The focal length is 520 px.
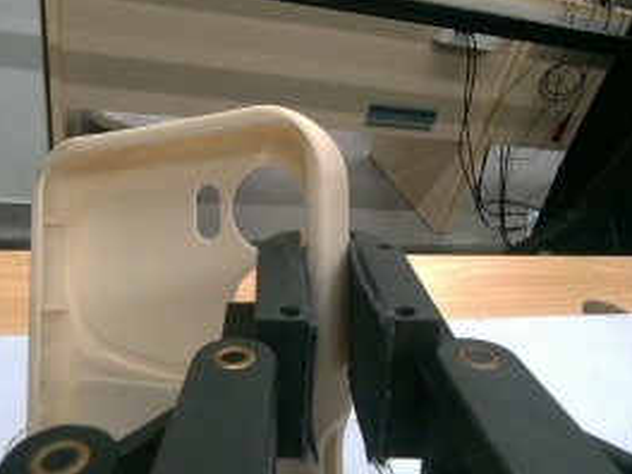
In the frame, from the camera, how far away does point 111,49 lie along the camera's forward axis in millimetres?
1158

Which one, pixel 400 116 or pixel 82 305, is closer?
pixel 82 305

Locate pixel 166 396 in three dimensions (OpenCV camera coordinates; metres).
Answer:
(-0.034, 0.036, 0.113)

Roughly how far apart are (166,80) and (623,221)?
121.8cm

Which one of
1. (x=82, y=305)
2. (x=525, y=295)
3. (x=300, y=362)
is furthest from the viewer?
(x=525, y=295)

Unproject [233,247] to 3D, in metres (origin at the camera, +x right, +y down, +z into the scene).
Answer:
(-0.019, 0.002, 0.119)

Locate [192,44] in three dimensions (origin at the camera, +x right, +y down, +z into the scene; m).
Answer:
(-0.292, -0.453, 1.206)

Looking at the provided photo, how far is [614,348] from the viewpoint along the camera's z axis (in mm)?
354

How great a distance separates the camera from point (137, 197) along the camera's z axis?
120 millimetres

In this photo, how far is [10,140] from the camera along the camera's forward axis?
3.791ft

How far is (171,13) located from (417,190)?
106.2cm

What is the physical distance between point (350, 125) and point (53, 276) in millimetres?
1402

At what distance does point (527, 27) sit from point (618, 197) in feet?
1.805

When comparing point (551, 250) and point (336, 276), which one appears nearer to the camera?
point (336, 276)

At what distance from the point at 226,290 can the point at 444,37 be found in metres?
1.399

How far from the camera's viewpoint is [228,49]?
48.73 inches

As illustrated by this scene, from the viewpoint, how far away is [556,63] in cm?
153.4

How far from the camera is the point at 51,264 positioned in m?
0.114

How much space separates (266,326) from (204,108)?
131.8 centimetres

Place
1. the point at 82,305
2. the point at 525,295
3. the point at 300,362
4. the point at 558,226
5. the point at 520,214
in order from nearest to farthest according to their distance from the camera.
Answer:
the point at 300,362, the point at 82,305, the point at 525,295, the point at 558,226, the point at 520,214

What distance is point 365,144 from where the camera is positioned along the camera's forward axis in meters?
2.282

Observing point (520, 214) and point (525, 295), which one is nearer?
point (525, 295)

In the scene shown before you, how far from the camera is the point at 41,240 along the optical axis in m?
0.114
